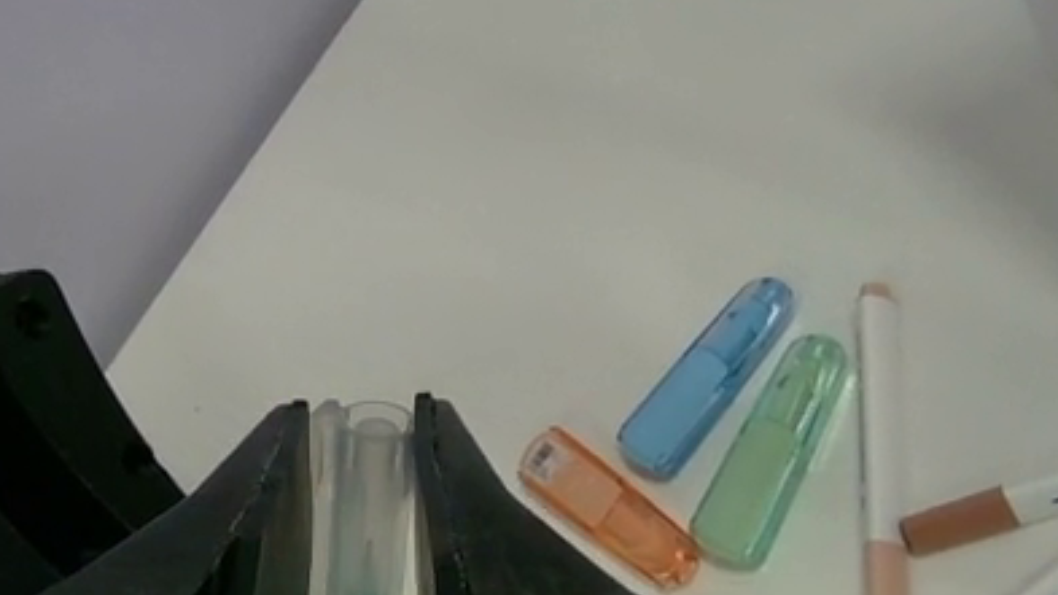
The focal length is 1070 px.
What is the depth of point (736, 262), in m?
0.417
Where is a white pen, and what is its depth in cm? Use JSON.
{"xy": [876, 308], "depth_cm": 36.5}
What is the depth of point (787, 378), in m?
0.370
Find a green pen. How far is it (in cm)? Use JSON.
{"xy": [757, 483], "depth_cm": 35.8}
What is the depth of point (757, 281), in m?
0.396
